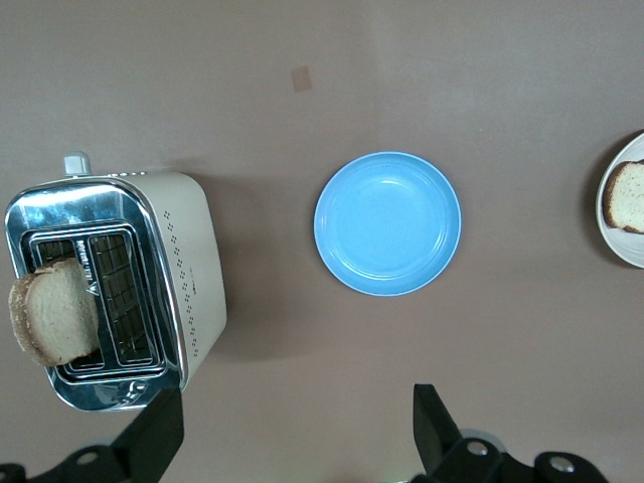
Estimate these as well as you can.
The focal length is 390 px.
Operator: If you swept your gaze across the photo from one side edge to the other, which edge, left or right, should you start from to reach the toaster at (137, 230) as late as possible?
A: left B: right
Robot: B
Operator: In the camera's view, which way, right or left, should the slice at (54, 317) be pushed to move it toward the gripper?
A: left B: right
Robot: B
Operator: Suppose the toaster at (137, 230) was the goal and the gripper had been traveling to the right as the camera sees it. Has it overshot or stopped short?
A: overshot B: stopped short
Robot: A
Operator: Which of the toaster at (137, 230) or the slice at (54, 317) survives longer if the picture is cropped downward from its top?
A: the toaster B: the slice
Robot: B
Operator: Swiping the slice at (54, 317) away from the gripper: right or left, from the camera's view?
A: right B: left
Robot: B
